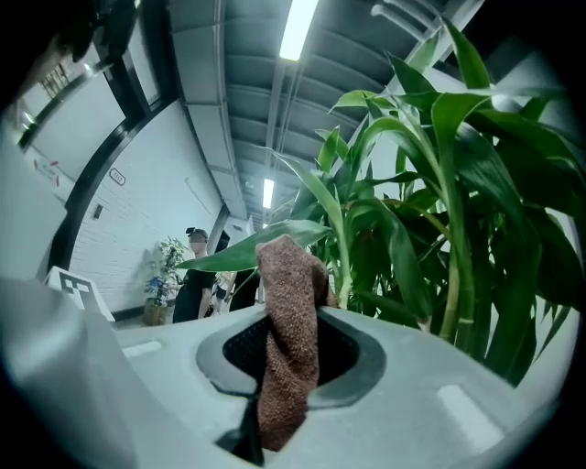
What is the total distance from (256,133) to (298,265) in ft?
8.249

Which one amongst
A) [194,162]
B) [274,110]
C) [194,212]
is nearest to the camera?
[274,110]

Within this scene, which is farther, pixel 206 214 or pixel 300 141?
pixel 206 214

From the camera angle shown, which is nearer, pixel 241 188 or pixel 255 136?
pixel 255 136

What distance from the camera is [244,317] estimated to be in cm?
7.3

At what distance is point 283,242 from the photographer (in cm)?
10.0

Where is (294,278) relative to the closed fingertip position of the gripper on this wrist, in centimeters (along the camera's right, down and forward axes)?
(0.7, -2.7, -2.2)

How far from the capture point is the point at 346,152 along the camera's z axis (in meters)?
0.339

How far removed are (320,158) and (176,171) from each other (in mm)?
2777

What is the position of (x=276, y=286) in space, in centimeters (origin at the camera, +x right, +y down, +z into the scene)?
(-1.2, 3.1, 8.2)

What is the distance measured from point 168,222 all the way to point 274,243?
2.966 metres

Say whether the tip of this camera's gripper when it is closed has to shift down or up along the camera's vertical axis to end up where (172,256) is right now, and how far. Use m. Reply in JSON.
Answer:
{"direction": "down", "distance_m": 0.296}

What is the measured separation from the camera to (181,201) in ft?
7.291

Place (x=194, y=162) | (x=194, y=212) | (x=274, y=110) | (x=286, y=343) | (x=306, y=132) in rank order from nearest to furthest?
(x=286, y=343) < (x=274, y=110) < (x=306, y=132) < (x=194, y=162) < (x=194, y=212)

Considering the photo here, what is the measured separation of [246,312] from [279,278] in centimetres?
3.1

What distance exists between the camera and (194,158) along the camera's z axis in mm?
2168

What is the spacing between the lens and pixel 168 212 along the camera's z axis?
1.949m

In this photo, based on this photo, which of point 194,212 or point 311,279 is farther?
point 194,212

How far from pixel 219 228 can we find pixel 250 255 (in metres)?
4.370

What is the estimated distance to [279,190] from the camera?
3.160m

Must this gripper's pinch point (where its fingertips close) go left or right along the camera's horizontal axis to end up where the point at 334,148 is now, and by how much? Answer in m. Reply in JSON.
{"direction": "right", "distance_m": 0.105}

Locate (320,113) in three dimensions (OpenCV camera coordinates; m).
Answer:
(0.331, -1.570, 1.400)

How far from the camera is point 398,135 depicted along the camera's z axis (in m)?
0.114

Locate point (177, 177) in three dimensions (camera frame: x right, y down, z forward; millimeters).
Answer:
(-2086, -1056, 1910)

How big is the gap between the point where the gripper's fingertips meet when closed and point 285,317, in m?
0.032

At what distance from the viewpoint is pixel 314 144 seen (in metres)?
1.882

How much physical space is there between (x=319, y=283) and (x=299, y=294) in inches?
0.75
